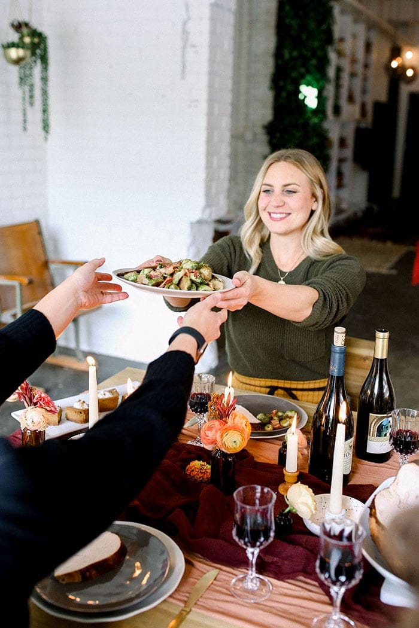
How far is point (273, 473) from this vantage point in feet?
4.63

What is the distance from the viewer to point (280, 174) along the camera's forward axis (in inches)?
86.7

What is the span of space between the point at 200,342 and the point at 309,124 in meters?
5.42

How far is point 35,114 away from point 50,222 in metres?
0.73

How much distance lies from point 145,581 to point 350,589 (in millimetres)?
339

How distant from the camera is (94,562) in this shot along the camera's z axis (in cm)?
104

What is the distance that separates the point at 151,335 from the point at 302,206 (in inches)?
86.9

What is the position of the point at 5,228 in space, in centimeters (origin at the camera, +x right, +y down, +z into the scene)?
(-130, -54, 396)

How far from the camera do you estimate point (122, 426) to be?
87cm

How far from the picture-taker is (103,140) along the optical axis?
4082 millimetres

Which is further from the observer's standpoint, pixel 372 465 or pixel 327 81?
pixel 327 81

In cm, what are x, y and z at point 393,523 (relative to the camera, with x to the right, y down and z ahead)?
(18, 20, 61)

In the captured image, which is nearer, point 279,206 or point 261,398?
point 261,398

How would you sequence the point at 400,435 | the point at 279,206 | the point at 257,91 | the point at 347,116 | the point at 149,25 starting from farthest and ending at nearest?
the point at 347,116 → the point at 257,91 → the point at 149,25 → the point at 279,206 → the point at 400,435

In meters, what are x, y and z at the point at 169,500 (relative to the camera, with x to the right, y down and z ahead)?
(-0.08, 0.38, 1.28)

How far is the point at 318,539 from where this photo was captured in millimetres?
1156

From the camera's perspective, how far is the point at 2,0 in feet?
12.5

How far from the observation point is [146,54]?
3.79 m

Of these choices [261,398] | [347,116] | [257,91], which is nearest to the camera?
[261,398]

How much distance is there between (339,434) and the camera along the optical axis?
1172 mm

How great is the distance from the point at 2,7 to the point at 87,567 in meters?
3.76

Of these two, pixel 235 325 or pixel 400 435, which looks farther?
pixel 235 325

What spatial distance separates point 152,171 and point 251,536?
324cm
